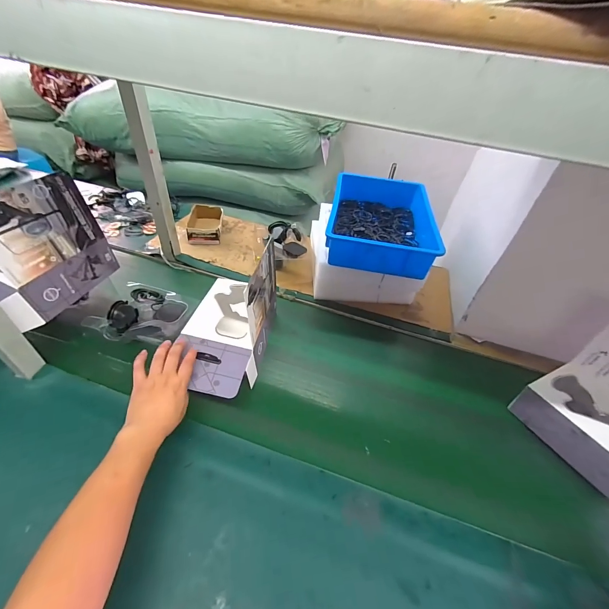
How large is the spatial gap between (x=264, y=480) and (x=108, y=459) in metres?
0.234

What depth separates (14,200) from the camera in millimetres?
518

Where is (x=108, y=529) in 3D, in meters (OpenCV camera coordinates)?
(-0.221, 0.253, 0.335)

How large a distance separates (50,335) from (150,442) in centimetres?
42.9

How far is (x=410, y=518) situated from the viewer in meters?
0.474

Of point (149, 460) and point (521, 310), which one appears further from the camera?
point (521, 310)

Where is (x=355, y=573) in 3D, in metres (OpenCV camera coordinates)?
(0.073, 0.383, 0.423)

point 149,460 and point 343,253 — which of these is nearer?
point 149,460

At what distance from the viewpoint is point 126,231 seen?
3.290 ft

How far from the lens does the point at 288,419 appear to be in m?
0.581

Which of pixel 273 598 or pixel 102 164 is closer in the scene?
pixel 273 598

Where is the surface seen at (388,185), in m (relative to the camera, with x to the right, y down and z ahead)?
(0.277, -0.395, 0.985)

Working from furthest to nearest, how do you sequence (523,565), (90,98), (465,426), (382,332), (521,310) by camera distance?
(90,98) > (382,332) > (521,310) > (465,426) > (523,565)

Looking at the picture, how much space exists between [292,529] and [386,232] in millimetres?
727

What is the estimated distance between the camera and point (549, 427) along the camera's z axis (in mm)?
581

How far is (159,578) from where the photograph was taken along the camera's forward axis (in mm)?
397

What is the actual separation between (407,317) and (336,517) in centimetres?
54.4

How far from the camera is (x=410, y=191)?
0.978 meters

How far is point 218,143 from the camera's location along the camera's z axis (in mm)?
1610

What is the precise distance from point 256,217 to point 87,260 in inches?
50.03

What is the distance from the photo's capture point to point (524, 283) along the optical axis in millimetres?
656

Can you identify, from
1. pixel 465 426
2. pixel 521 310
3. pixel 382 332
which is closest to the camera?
pixel 465 426

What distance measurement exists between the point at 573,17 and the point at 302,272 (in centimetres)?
79.1
